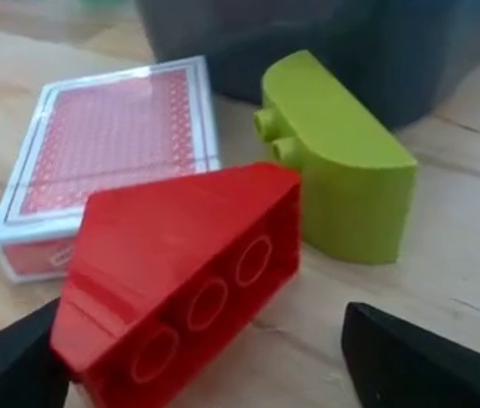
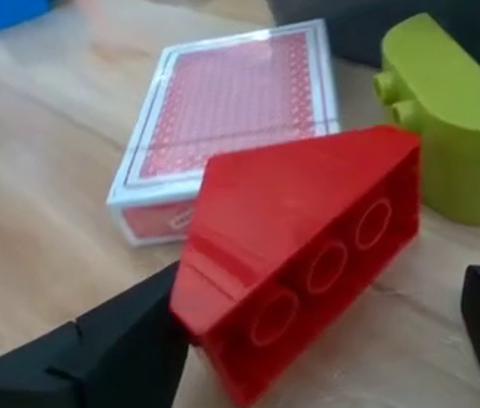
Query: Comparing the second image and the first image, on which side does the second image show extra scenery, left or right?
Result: left
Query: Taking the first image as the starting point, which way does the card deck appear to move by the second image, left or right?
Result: right
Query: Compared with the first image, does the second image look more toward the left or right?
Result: left
